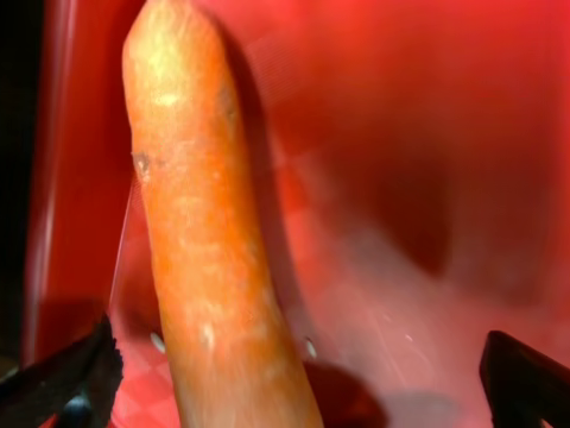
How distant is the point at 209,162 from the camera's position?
0.073 m

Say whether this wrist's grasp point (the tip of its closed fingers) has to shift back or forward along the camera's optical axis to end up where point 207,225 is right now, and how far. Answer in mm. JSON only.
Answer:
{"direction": "back", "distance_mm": 21}

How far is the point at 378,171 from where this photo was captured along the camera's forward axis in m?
0.095

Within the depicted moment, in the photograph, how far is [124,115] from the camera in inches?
3.18

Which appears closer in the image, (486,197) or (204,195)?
(204,195)

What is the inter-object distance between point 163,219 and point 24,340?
0.165 ft

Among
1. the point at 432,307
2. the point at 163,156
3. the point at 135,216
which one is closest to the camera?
the point at 163,156

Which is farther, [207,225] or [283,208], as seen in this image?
[283,208]

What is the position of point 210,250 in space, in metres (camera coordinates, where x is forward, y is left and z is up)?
(0.075, 0.014, -0.007)

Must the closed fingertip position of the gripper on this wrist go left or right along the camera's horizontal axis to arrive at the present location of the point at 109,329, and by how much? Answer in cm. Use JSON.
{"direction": "left", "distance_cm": 4.6}

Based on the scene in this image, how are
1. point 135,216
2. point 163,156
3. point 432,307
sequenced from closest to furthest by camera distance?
1. point 163,156
2. point 135,216
3. point 432,307

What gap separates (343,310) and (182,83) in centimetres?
7.6

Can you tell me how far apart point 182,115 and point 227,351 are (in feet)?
0.151

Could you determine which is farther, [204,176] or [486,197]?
[486,197]

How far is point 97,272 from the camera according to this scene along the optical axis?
9.5cm

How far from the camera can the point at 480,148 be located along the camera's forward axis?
95mm

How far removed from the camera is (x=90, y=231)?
88 mm

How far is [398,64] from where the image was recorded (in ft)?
0.279

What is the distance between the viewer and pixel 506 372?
3.21 inches

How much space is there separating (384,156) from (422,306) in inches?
1.95

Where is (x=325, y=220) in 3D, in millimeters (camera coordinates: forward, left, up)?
(100, -11, -2)

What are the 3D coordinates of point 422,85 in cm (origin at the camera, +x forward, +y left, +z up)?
(8.7, -3.2, 3.0)

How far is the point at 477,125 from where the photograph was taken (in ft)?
0.304

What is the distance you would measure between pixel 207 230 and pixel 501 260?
0.285 feet

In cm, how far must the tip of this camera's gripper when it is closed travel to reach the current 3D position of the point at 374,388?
4.7

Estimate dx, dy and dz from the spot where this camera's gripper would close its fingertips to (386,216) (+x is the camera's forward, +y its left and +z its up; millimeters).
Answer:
(6, -24, 33)

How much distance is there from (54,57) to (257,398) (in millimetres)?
74
